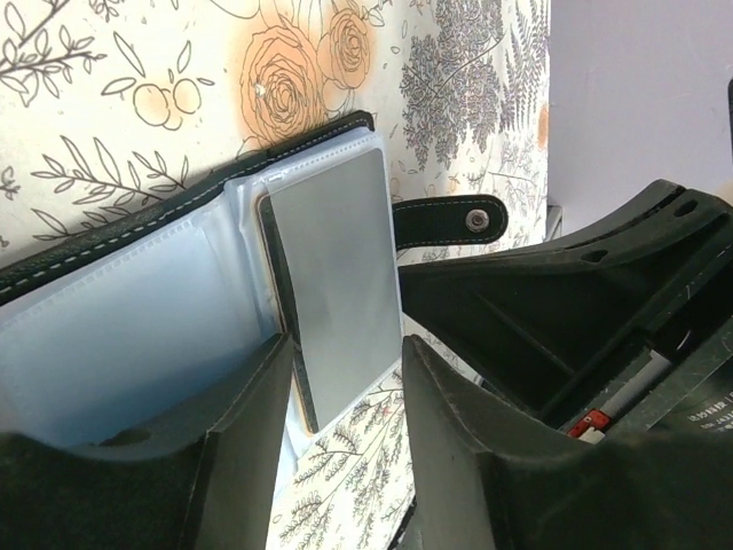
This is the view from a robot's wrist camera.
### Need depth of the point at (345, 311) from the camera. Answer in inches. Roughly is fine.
6 inches

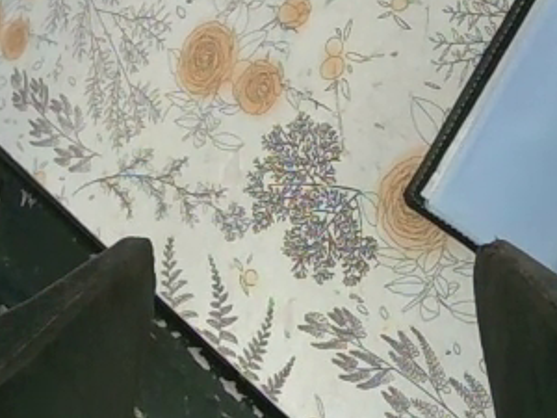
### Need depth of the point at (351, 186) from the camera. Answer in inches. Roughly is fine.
14 inches

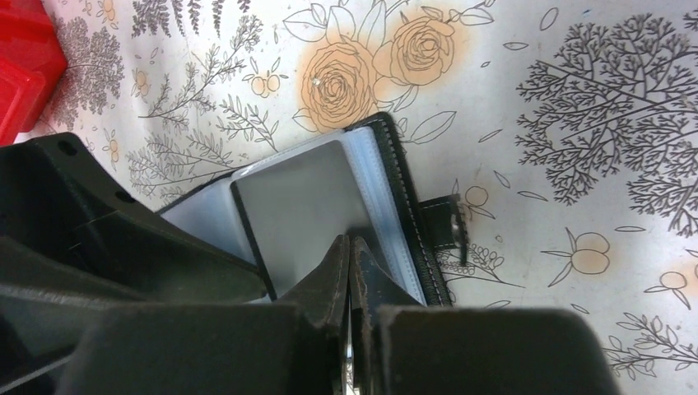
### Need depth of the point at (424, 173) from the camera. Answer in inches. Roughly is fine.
6 inches

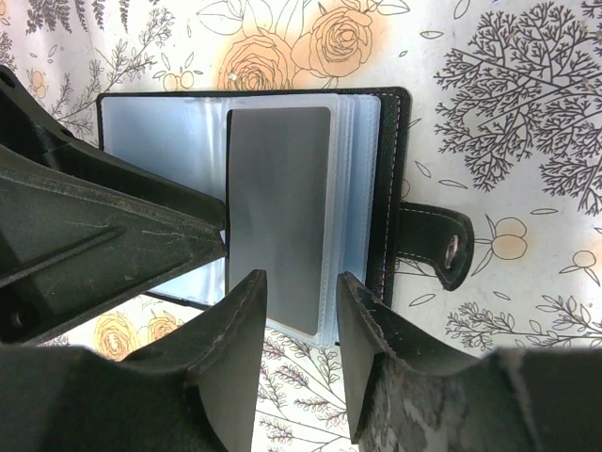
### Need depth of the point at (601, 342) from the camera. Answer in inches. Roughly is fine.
5 inches

